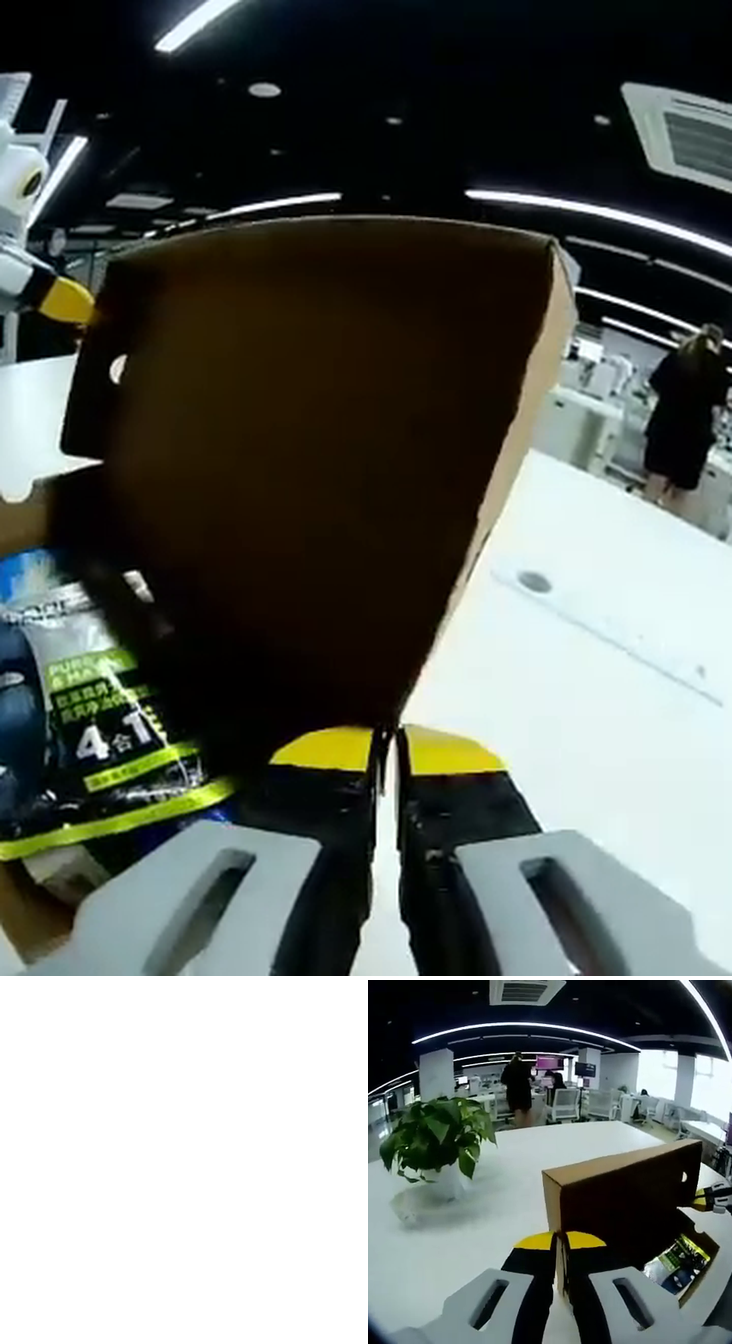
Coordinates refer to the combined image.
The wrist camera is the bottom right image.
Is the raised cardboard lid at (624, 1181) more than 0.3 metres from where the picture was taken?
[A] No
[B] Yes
A
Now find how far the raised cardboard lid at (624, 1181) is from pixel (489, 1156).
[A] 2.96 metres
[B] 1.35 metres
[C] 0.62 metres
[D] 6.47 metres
C
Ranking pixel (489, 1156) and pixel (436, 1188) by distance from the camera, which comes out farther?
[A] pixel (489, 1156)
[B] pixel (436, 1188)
A
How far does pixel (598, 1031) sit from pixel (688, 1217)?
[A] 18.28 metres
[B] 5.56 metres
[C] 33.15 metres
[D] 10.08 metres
B
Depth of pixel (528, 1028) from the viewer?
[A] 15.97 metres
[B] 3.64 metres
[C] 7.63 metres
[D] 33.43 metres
B
